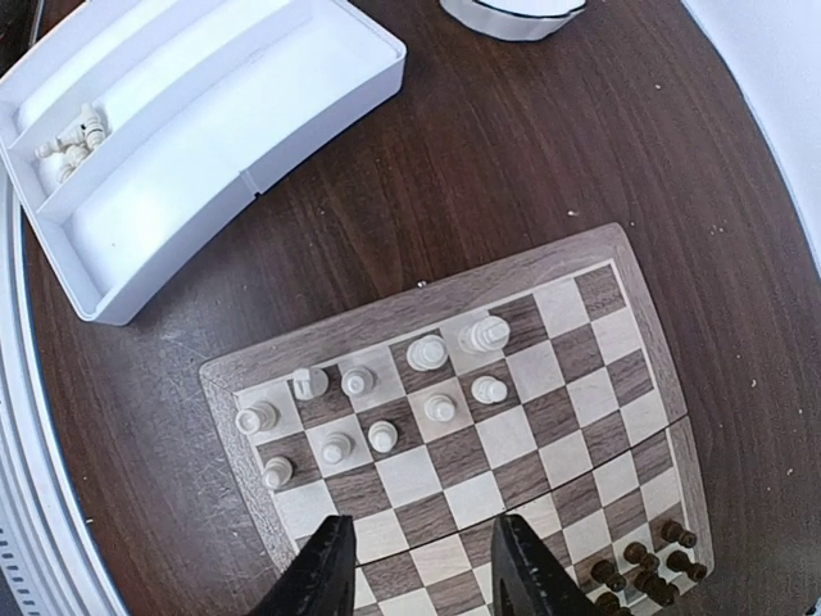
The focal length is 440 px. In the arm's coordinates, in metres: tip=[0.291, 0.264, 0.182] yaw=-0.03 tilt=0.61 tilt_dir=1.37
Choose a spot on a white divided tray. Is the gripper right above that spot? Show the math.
White divided tray: pixel (214, 95)
Going straight down, the gripper lands at: (392, 450)
Gap right in the picture ~ -0.133 m
Gap up in the picture ~ 0.244 m
Picture right, in the arm's axes = (cos(yaw), sin(yaw)) = (cos(-0.03), sin(-0.03)) = (1.000, -0.030)
Picture up, in the arm's axes = (-sin(yaw), cos(yaw)) = (0.030, 1.000)
Move = gap right * picture right + gap up * picture up = -0.133 * (1.000, -0.030) + 0.244 * (0.030, 1.000) = (-0.126, 0.248) m
Goal = tip + move = (0.291, 0.264) + (-0.126, 0.248) = (0.165, 0.512) m
Distance to move = sqrt((-0.126)**2 + 0.248**2) = 0.278 m
Lined up (within 0.02 m)? 0.278 >= 0.02, so no
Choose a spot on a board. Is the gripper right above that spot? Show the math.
Board: pixel (585, 452)
Going straight down, the gripper lands at: (392, 450)
Gap right in the picture ~ 0.118 m
Gap up in the picture ~ -0.009 m
Picture right, in the arm's axes = (cos(yaw), sin(yaw)) = (cos(-0.03), sin(-0.03)) = (1.000, -0.030)
Picture up, in the arm's axes = (-sin(yaw), cos(yaw)) = (0.030, 1.000)
Move = gap right * picture right + gap up * picture up = 0.118 * (1.000, -0.030) + (-0.009) * (0.030, 1.000) = (0.118, -0.013) m
Goal = tip + move = (0.291, 0.264) + (0.118, -0.013) = (0.409, 0.251) m
Distance to move = sqrt(0.118**2 + (-0.013)**2) = 0.119 m
Lined up (within 0.02 m)? 0.119 >= 0.02, so no
